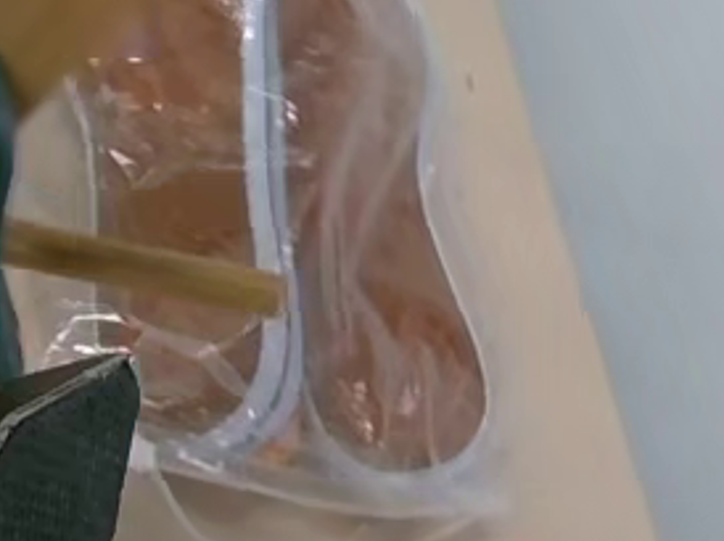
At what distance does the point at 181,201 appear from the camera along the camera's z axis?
1.039ft

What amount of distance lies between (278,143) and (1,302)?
0.204 meters

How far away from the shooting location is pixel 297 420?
315 millimetres

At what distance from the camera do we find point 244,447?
308 mm

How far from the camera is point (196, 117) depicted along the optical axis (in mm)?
326

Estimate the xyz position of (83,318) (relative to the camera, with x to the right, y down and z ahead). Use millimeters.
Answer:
(-87, 15, 328)

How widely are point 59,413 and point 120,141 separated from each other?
0.821 ft

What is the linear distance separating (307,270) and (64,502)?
9.03 inches

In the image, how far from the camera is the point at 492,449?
1.227 feet

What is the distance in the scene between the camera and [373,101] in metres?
0.371

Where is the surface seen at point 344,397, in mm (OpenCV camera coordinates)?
(-5, 39, 323)

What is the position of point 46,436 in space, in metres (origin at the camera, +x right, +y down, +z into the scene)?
(-0.025, 0.013, 0.082)

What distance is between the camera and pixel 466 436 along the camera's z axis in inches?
14.23

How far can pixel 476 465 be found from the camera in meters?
0.366

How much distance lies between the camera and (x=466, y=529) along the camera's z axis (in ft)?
1.375
